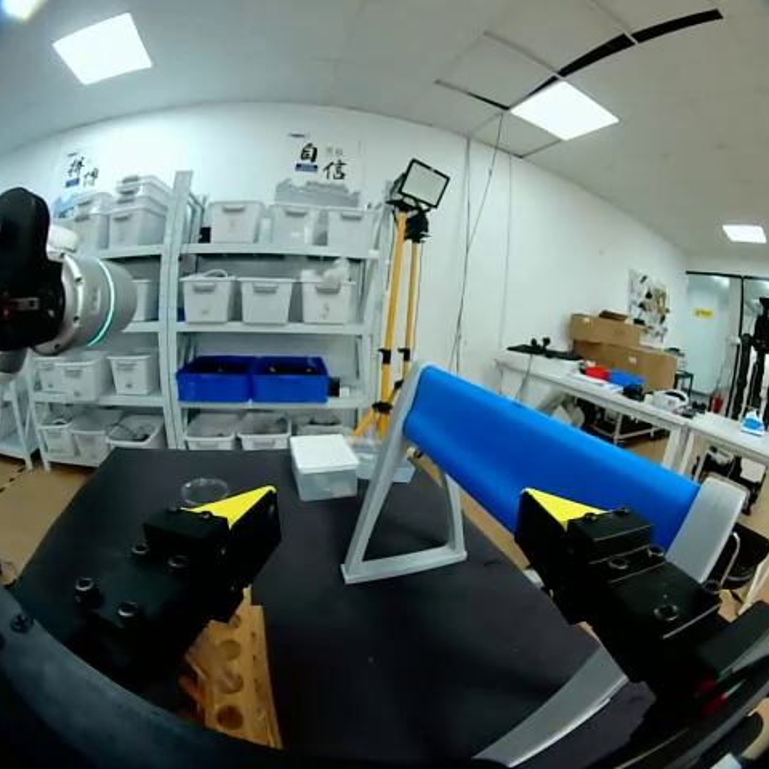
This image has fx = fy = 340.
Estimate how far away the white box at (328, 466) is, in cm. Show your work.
Real span ≈ 10.9 cm
Edge pixels: (293, 469), (359, 464)
Apparent span = √((359 − 293)² + (469 − 464)²) = 66 px
Depth = focal length × real span ÷ apparent span = 340 × 10.9 ÷ 66 = 56.2 cm
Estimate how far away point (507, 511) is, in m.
0.18
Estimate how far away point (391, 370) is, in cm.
230.8
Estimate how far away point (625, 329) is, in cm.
294.6
